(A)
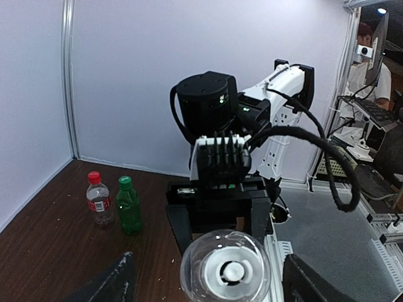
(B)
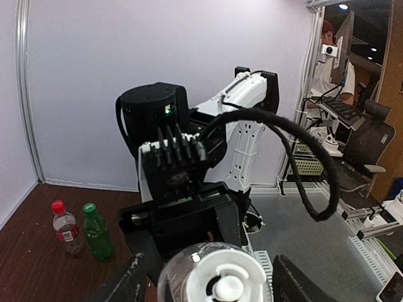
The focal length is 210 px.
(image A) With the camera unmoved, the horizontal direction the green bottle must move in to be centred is right.
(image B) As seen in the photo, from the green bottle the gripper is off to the right.
